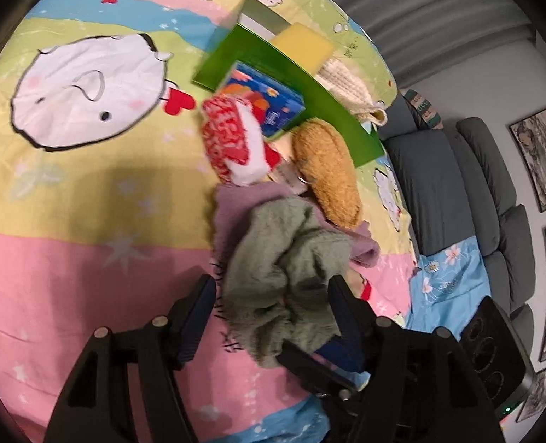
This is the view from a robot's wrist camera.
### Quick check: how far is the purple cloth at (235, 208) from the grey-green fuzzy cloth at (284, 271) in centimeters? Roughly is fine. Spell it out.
Five centimetres.

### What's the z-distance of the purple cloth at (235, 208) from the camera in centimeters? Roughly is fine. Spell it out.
Fourteen centimetres.

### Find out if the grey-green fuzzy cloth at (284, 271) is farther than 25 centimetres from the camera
No.

